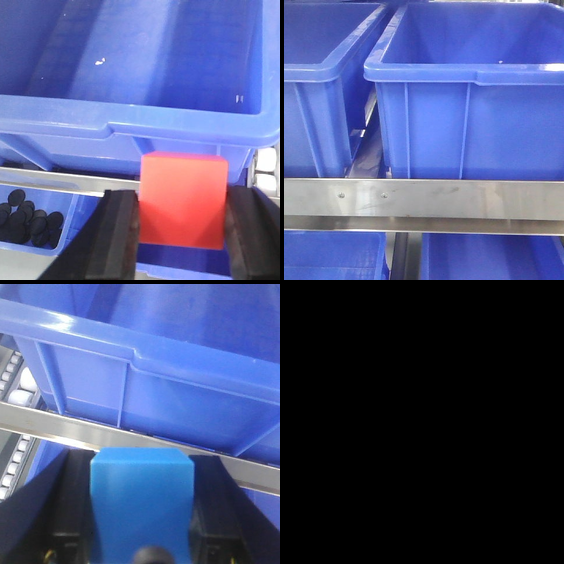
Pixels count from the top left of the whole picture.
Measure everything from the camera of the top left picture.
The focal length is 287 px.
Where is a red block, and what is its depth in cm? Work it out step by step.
Pixel: (183, 197)
Opposite edges: (179, 246), (185, 153)
Size in the image = √((185 − 179)² + (246 − 153)²) = 93 px
Actual size ≈ 3.6 cm
Distance from the camera = focal length × actual size ÷ size in the image = 287 × 3.6 ÷ 93 = 11.1 cm
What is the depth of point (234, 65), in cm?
41.5
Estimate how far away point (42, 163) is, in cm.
32.7
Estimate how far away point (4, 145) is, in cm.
29.4
